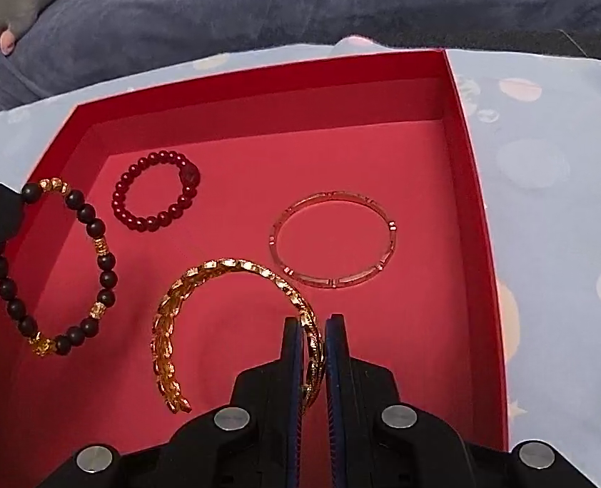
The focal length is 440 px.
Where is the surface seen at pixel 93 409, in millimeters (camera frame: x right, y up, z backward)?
(-99, -80, -185)

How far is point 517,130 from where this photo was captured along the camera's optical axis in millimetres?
229

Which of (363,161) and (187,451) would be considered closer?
(187,451)

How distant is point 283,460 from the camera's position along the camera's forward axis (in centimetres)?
7.0

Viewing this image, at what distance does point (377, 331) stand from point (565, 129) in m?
0.167

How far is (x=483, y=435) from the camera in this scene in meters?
0.123

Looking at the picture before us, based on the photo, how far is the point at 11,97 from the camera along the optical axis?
841 mm

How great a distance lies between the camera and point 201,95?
0.830 feet

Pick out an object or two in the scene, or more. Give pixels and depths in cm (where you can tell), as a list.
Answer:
- dark red bead bracelet (157,200)
- red tray (477,200): 14.8 cm
- gold leaf-link bracelet (198,322)
- thin gold bangle (334,237)

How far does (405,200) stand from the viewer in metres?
0.216

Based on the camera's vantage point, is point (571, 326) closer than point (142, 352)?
Yes

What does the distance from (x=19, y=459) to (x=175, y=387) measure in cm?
11.5

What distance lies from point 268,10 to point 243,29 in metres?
0.058

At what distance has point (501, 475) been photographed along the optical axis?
0.066 meters

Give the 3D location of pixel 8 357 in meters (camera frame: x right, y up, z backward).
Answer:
(-0.164, -0.065, -0.204)

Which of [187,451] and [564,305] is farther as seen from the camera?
[564,305]

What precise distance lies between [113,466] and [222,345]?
129 millimetres

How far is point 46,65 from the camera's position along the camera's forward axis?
79.7cm
